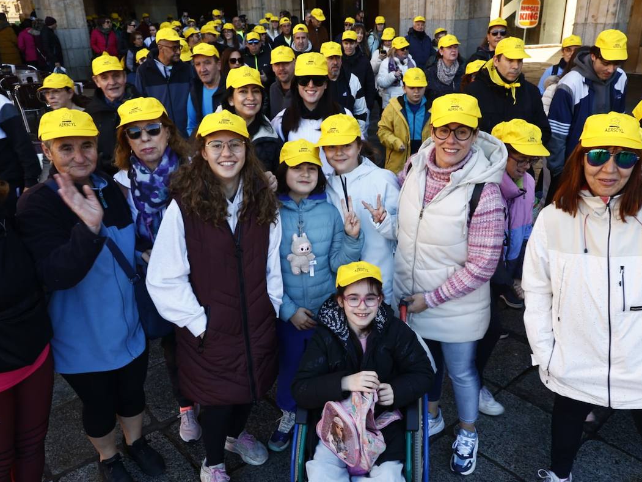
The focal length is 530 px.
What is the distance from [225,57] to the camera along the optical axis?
6.52 m

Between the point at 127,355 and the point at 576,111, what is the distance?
4.34m

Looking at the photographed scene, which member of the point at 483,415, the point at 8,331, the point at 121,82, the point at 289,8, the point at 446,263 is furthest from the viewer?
the point at 289,8

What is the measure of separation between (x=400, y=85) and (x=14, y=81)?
7276 millimetres

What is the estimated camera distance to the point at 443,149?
9.13 ft

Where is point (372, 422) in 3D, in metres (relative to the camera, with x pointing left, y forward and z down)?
(-0.24, 2.44, 0.85)

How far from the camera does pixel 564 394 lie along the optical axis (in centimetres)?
244

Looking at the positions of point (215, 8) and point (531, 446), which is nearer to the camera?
point (531, 446)

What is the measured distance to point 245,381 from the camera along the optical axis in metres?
2.75

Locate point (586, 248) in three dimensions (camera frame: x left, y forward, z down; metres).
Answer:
(-1.17, 2.26, 0.03)

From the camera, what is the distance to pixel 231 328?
2692mm

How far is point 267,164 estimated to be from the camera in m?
3.93

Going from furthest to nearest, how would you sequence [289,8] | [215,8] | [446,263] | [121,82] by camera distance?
[215,8], [289,8], [121,82], [446,263]

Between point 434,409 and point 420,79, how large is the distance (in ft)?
10.8

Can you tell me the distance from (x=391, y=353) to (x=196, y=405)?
156cm

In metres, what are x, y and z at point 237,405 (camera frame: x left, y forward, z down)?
(0.45, 2.91, 0.90)

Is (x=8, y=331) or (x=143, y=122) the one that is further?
(x=143, y=122)

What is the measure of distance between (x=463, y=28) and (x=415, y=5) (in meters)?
1.45

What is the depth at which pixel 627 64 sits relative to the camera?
16.3m

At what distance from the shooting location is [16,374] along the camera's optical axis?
2.45m

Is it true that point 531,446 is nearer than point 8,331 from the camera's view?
No

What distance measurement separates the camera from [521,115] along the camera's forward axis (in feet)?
15.5

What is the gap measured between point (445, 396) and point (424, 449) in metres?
1.40
